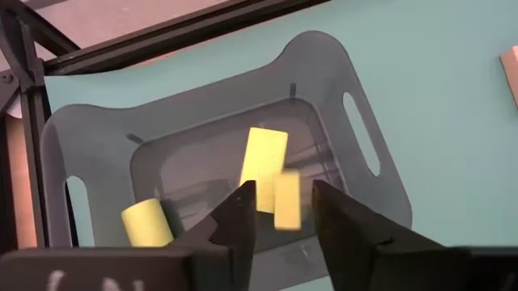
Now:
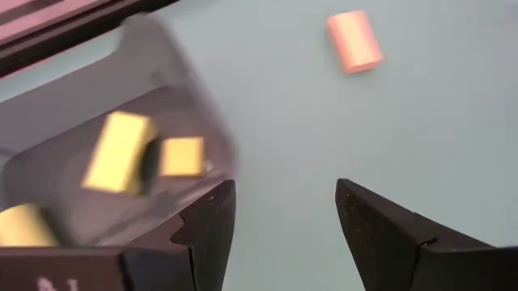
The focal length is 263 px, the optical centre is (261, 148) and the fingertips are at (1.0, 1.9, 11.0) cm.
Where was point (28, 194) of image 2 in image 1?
[152, 187]
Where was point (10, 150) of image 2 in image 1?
[140, 138]
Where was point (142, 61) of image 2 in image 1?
[291, 75]
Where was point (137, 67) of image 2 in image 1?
[284, 80]
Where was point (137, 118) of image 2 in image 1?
[276, 135]
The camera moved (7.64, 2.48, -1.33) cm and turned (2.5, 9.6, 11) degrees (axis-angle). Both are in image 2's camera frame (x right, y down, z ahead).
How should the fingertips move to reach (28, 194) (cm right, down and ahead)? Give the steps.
In image 1: (152, 187)
Lens distortion: small
With the camera's turn undone = (152, 187) rotated by (-2.5, -9.6, -11) degrees = (107, 229)
Shift in x = 107 - 28 = 79 px
Pixels from centre = 107 - 261 = -154 px
Depth = (focal length * move right - pixels from centre * move ahead) / shift = (263 * 7.64 - (-154) * (-1.33)) / 79 = (2009.32 - 204.82) / 79 = 1804.5 / 79 = 22.8 cm
Right of the camera ~ -20.4 cm
Down from the camera ~ 4.1 cm
Offset = (right, down, depth) - fingertips = (-20.4, 4.1, 22.8) - (1.0, 1.9, 11.0) = (-21.4, 2.2, 11.8) cm
Between the fingers? no
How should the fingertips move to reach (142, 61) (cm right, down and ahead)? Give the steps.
In image 1: (291, 75)
Lens distortion: small
With the camera's turn undone = (291, 75) rotated by (-2.5, -9.6, -11) degrees = (234, 87)
Shift in x = 234 - 142 = 92 px
Pixels from centre = 234 - 261 = -27 px
Depth = (focal length * move right - pixels from centre * move ahead) / shift = (263 * 7.64 - (-27) * (-1.33)) / 92 = (2009.32 - 35.91) / 92 = 1973.41 / 92 = 21.5 cm
Right of the camera = (x - centre x) * depth / focal length = (142 - 261) * 21.5 / 263 = -9.7 cm
Down from the camera = (y - centre y) * depth / focal length = (61 - 148) * 21.5 / 263 = -7.1 cm
Offset = (right, down, depth) - fingertips = (-9.7, -7.1, 21.5) - (1.0, 1.9, 11.0) = (-10.7, -9.0, 10.5) cm
Between the fingers? no
